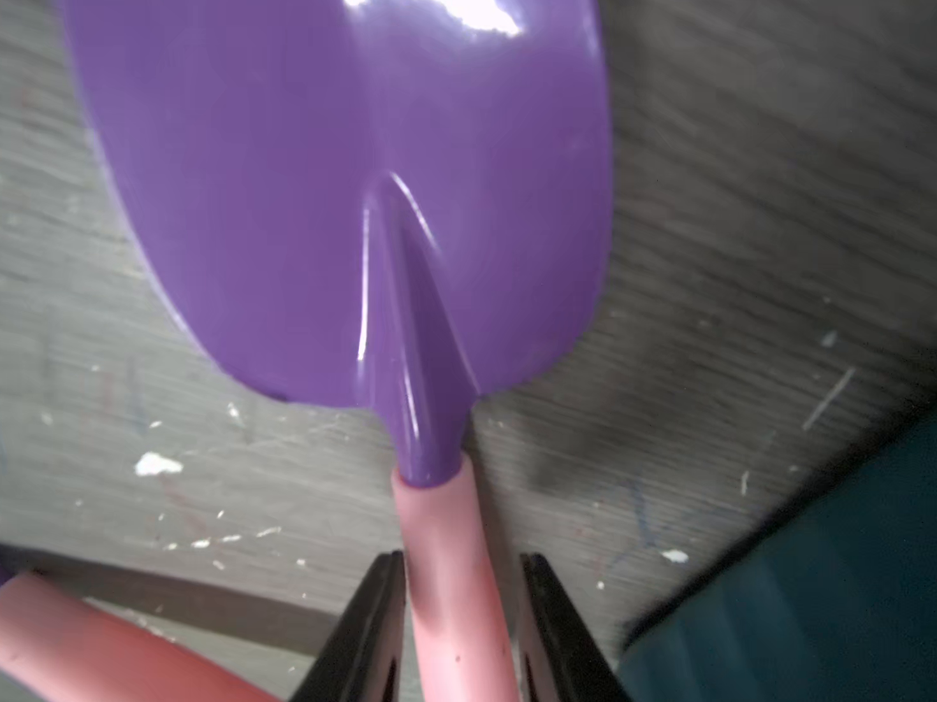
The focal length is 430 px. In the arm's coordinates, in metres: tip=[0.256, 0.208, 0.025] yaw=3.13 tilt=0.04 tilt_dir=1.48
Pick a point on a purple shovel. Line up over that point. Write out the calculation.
Purple shovel: at (342, 177)
Where the gripper would land: (471, 574)
Offset right in the image: about -0.020 m
Offset up in the image: about 0.079 m
Image right, in the arm's axes = (cos(yaw), sin(yaw)) = (cos(3.13), sin(3.13)) = (-1.000, 0.012)
Image up, in the arm's axes = (-sin(yaw), cos(yaw)) = (-0.012, -1.000)
Move = offset right * image right + offset up * image up = -0.020 * (-1.000, 0.012) + 0.079 * (-0.012, -1.000) = (0.019, -0.079) m
Target = tip + move = (0.256, 0.208) + (0.019, -0.079) = (0.275, 0.129) m
Distance to move = sqrt(0.019^2 + (-0.079)^2) = 0.081 m
Lined up before moving (within 0.02 m)? 0.081 >= 0.02, so no
